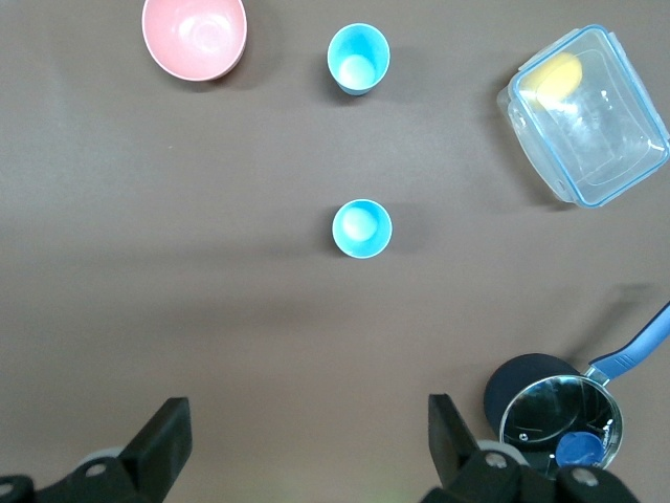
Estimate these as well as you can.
The distance from the camera to the blue cup at [361, 224] comes out to 23 in.
To face the blue cup at [361, 224] head-on, the hand should translate 2 in right and 2 in up.
